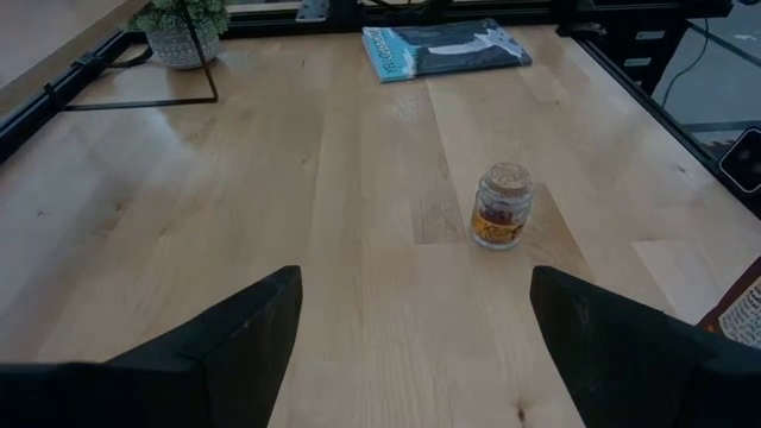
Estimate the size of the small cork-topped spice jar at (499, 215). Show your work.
Actual size ~ 6.6 cm
Edges: (492, 249), (511, 163)
Size in the image = sqrt((511 - 492)**2 + (249 - 163)**2) = 88 px
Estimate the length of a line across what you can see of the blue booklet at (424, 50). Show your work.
Actual size ~ 21.7 cm
Edges: (369, 55), (518, 44)
Size in the image = sqrt((518 - 369)**2 + (55 - 44)**2) = 149 px
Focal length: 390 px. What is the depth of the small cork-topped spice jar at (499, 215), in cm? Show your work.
Depth = focal length * actual size / size in the image = 390 * 6.6 / 88 = 29.2 cm
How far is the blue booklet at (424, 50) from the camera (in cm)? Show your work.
Depth = focal length * actual size / size in the image = 390 * 21.7 / 149 = 56.8 cm
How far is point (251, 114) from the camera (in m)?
0.46
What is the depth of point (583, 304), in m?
0.08
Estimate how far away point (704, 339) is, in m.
0.07
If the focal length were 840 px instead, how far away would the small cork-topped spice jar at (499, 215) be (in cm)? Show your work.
Depth = focal length * actual size / size in the image = 840 * 6.6 / 88 = 63.0 cm
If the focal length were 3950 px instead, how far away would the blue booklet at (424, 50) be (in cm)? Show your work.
Depth = focal length * actual size / size in the image = 3950 * 21.7 / 149 = 575.3 cm
